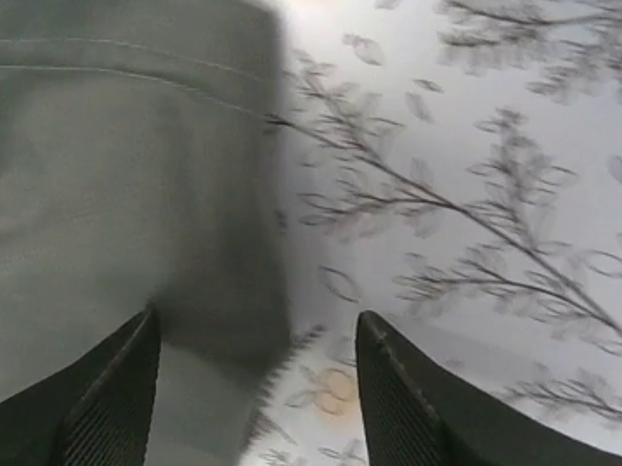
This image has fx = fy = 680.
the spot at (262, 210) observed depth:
6 inches
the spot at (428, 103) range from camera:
5 inches
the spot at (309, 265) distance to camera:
6 inches
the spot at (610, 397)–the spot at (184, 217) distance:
4 inches
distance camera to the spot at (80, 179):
6 inches
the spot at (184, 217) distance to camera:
6 inches
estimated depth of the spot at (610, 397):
5 inches
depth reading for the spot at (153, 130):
5 inches
